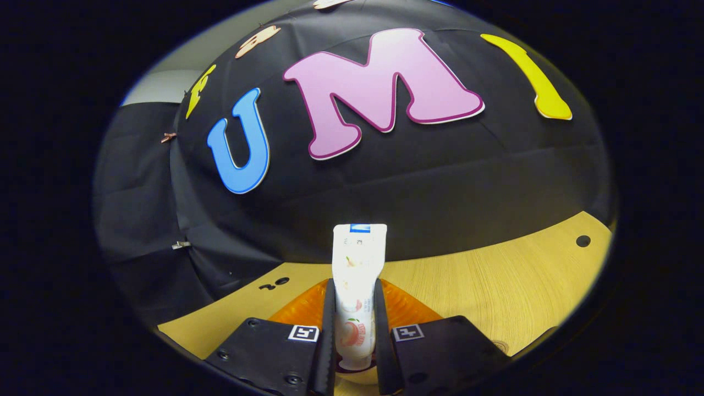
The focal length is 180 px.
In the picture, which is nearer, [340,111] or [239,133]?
[340,111]

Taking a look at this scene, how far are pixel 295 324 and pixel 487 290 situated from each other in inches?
11.66

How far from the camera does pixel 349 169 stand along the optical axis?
0.34m

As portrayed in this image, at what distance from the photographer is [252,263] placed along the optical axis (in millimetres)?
636

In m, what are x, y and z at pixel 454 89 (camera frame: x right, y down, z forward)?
(0.180, -0.228, 0.211)

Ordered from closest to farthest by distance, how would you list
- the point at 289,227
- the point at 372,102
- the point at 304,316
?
the point at 304,316
the point at 372,102
the point at 289,227

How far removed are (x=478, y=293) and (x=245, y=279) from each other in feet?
2.99

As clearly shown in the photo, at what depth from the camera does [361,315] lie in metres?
0.11

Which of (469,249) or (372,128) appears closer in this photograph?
(372,128)

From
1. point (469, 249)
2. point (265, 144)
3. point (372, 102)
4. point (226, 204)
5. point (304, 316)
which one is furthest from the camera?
point (226, 204)

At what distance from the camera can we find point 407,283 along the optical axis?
1.049 feet

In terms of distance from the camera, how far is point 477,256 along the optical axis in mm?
295

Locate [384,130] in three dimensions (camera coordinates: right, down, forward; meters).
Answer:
(0.056, -0.148, 0.289)

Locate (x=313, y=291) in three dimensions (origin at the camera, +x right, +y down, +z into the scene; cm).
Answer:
(-2.8, 7.2, 11.0)

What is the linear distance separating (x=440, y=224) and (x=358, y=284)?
0.28m

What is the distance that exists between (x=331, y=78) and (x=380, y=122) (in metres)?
0.15

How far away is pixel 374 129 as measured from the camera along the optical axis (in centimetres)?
29.4

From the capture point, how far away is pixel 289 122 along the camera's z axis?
341 millimetres

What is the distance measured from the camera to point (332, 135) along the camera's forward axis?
1.054 feet

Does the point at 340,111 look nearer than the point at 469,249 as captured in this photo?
Yes

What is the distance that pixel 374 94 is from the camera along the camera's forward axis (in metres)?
0.26

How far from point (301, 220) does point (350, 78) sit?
0.40m

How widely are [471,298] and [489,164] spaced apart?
0.877ft
